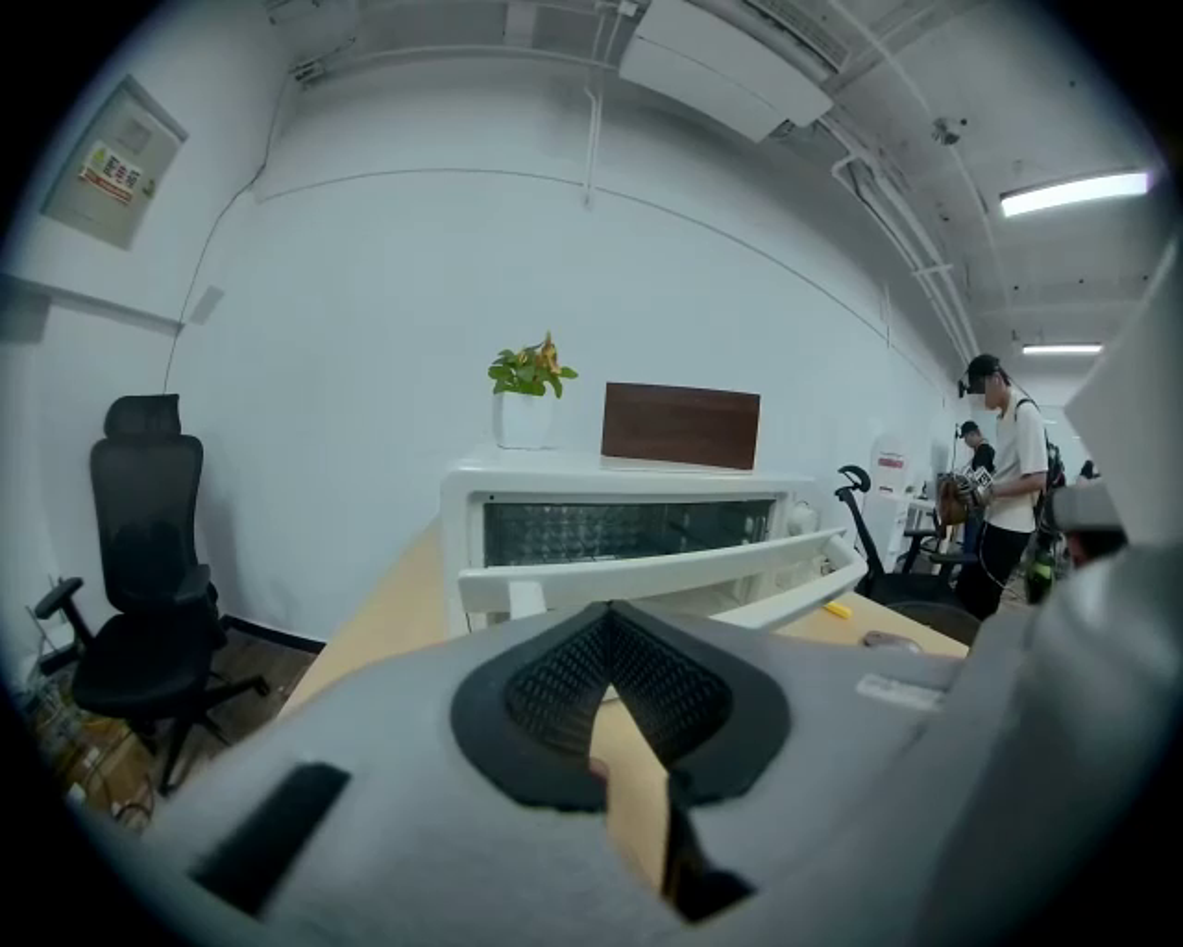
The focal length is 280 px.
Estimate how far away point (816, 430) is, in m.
1.400
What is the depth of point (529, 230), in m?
0.853
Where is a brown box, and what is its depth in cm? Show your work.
Pixel: (681, 424)
Edges: (604, 424), (757, 429)
Size in pixels = sqrt((757 - 604)^2 + (429 - 424)^2) = 153 px
Physical size ≈ 19.7 cm
Distance = focal length * physical size / size in pixels = 280 * 19.7 / 153 = 36.1 cm
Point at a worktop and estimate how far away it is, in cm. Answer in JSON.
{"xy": [387, 629], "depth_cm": 32.0}
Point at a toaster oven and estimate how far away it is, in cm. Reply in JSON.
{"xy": [629, 494], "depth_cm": 22.2}
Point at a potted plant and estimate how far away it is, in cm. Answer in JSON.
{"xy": [524, 391], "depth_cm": 33.7}
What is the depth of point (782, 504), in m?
0.298
